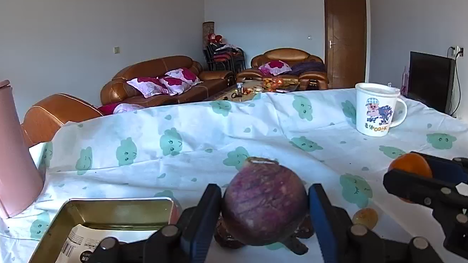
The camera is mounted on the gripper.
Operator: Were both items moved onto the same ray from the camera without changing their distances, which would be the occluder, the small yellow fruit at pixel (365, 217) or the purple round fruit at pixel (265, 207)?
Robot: the purple round fruit
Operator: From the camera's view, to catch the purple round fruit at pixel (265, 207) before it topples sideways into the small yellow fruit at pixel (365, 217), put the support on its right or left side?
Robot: right
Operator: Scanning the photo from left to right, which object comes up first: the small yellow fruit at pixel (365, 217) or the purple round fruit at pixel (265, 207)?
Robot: the purple round fruit
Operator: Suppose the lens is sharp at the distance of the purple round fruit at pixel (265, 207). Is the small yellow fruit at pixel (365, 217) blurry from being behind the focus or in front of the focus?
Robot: behind the focus
